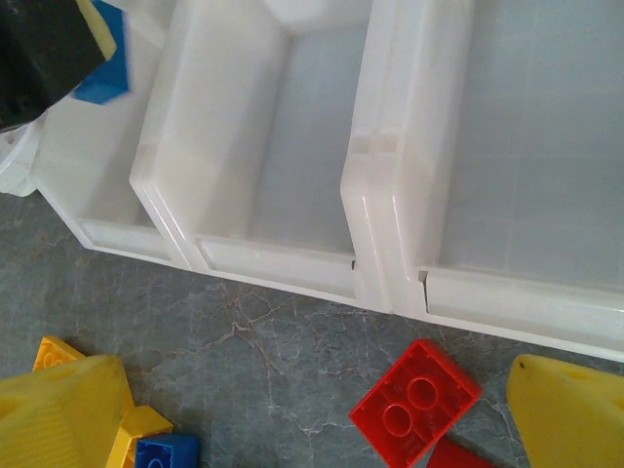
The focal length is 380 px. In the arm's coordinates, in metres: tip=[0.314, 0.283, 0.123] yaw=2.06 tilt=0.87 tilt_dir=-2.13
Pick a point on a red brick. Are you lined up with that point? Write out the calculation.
Red brick: pixel (414, 400)
Going straight down, the gripper lands at: (416, 358)
Gap right in the picture ~ -0.002 m
Gap up in the picture ~ -0.016 m
Picture right, in the arm's axes = (cos(yaw), sin(yaw)) = (cos(2.06), sin(2.06)) = (-0.470, 0.883)
Picture up, in the arm's axes = (-sin(yaw), cos(yaw)) = (-0.883, -0.470)
Move = gap right * picture right + gap up * picture up = -0.002 * (-0.470, 0.883) + (-0.016) * (-0.883, -0.470) = (0.015, 0.006) m
New position = tip + move = (0.314, 0.283) + (0.015, 0.006) = (0.329, 0.289) m
Distance to move = sqrt(0.015**2 + 0.006**2) = 0.016 m
Lined up (within 0.02 m)? 0.016 < 0.02, so yes
